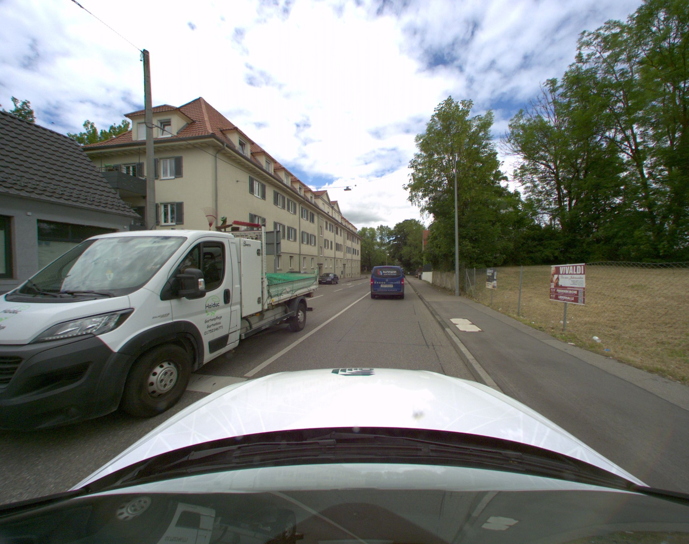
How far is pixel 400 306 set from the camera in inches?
431

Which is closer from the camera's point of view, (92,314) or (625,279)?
(92,314)

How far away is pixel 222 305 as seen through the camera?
12.5 ft

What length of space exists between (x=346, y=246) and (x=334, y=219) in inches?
514

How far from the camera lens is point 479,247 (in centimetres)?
1611

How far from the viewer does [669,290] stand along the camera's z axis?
26.0ft

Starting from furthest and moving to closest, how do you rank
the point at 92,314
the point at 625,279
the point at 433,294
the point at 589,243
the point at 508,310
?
the point at 589,243, the point at 433,294, the point at 625,279, the point at 508,310, the point at 92,314

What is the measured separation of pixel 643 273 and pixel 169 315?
18334 mm

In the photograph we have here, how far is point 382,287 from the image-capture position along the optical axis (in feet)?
44.5

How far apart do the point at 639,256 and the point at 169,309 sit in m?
23.3

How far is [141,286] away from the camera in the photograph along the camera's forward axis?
2.72 m

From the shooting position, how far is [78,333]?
91.2 inches

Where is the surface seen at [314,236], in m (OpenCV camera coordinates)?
(-4.63, -4.54, 34.72)

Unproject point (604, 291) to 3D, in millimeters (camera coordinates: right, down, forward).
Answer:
(9369, 753, 9476)

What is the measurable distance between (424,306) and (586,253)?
1701 centimetres

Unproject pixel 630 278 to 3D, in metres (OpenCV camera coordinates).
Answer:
(11.91, 0.34, 10.92)

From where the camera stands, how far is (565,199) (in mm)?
23159

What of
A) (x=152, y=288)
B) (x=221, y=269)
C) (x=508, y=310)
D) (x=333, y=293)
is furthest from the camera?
(x=333, y=293)

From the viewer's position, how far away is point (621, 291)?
9002mm

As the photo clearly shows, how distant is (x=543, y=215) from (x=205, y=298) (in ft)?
87.5

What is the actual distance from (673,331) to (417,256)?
182 ft

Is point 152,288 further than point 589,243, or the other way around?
point 589,243

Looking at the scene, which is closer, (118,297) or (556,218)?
(118,297)
